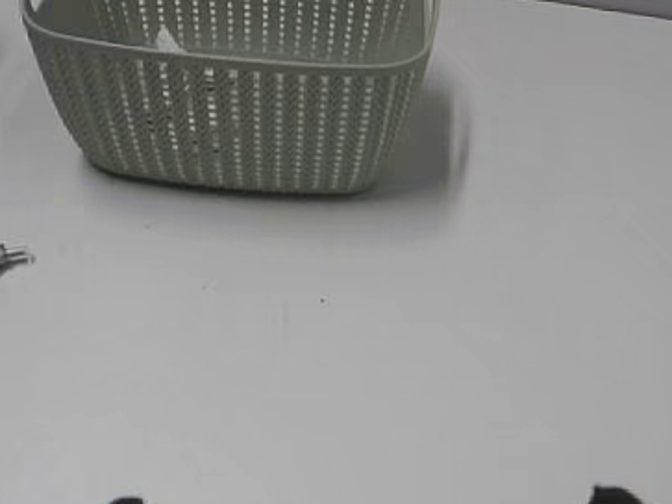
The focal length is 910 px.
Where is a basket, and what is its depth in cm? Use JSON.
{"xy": [234, 76], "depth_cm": 43.3}
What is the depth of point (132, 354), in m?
0.424
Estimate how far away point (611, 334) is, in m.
0.459
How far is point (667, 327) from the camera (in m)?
0.466
